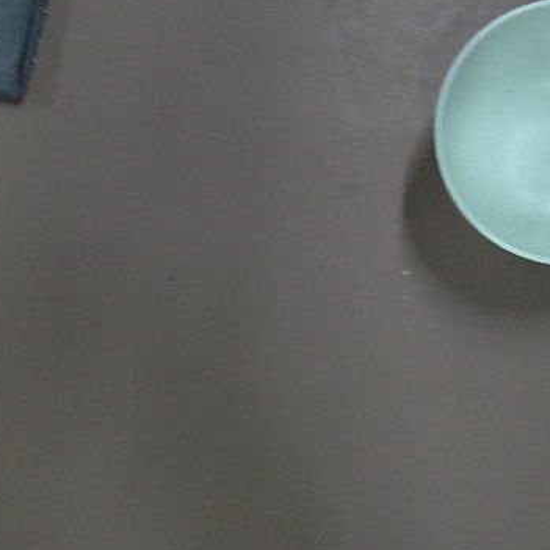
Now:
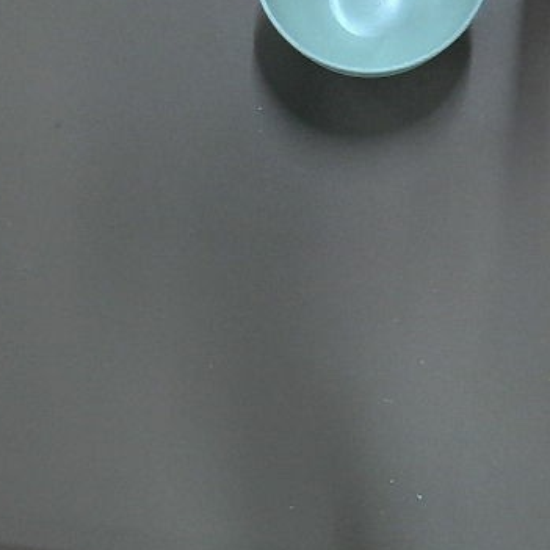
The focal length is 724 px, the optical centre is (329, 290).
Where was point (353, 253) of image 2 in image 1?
[503, 440]
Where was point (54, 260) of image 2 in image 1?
[163, 432]
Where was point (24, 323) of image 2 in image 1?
[125, 503]
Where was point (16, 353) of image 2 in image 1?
[114, 536]
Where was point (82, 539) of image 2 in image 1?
out of view
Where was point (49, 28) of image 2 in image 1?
[168, 168]
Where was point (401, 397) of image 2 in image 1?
out of view
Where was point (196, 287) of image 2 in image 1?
[326, 470]
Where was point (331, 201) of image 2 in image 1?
[481, 381]
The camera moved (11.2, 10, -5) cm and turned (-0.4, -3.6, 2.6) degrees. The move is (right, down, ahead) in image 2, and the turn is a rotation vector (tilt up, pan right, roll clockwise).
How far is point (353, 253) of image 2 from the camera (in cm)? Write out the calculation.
Same point in image 1: (503, 440)
Lens distortion: small
Corrected for the turn = (503, 440) rotated by (0.4, 3.6, -2.6) degrees = (558, 428)
Disparity in x = 558 - 353 = 205 px
Pixels from centre = 558 - 329 = 229 px
Depth = (focal length × move right - pixels from centre × move ahead) / disparity = (724 × 11.2 - 229 × (-5)) / 205 = (8108.8 - (-1145)) / 205 = 9253.8 / 205 = 45.1 cm
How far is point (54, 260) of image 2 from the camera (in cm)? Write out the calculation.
Same point in image 1: (163, 432)
Lens distortion: small
Corrected for the turn = (163, 432) rotated by (0.4, 3.6, -2.6) degrees = (217, 431)
Disparity in y = 431 - 260 = 171 px
Pixels from centre = 431 - 290 = 141 px
Depth = (focal length × move down - pixels from centre × move ahead) / disparity = (724 × 10 - 141 × (-5)) / 171 = (7240 - (-705)) / 171 = 7945 / 171 = 46.5 cm
